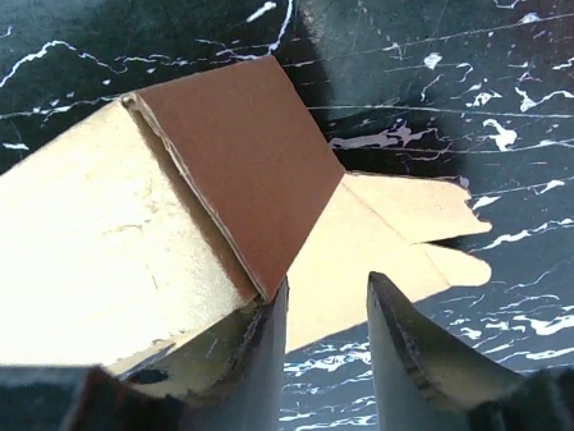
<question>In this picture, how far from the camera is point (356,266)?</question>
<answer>11.0in</answer>
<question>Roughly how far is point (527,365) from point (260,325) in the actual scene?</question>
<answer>15.0in</answer>
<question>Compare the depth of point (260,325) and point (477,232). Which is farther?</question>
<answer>point (477,232)</answer>
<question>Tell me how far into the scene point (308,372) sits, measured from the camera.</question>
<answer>15.3in</answer>
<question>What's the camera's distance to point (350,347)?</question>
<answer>14.1in</answer>
